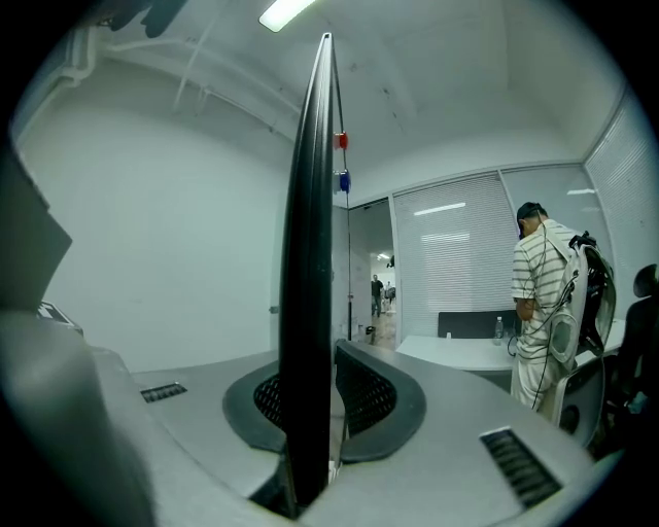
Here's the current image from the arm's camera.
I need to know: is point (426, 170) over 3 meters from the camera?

nope

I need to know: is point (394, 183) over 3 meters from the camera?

nope

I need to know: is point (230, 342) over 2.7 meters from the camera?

nope

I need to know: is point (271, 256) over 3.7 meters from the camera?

nope

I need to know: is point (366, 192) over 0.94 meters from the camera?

yep

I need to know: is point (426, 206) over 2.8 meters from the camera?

nope

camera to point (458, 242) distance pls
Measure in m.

1.24 meters

